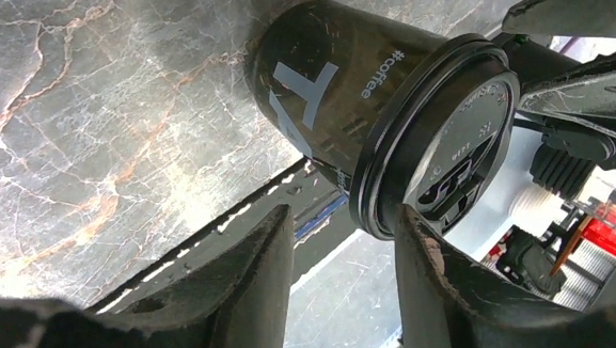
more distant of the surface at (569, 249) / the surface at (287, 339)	The surface at (569, 249).
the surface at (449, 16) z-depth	31.5 cm.
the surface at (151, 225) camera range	23.3 cm.
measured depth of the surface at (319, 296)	41.5 cm.
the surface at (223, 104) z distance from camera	22.0 cm.
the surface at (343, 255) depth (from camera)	40.4 cm.
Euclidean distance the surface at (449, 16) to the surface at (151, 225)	23.7 cm.
